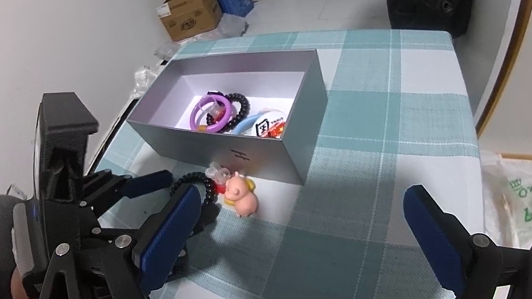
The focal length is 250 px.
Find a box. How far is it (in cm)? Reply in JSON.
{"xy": [284, 80], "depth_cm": 24.7}
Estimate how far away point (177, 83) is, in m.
0.278
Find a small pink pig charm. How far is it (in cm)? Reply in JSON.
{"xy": [239, 194], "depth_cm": 18.4}
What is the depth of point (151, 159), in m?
0.253
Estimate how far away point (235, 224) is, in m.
0.185
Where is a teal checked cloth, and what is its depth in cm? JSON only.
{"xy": [328, 275], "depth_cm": 14.5}
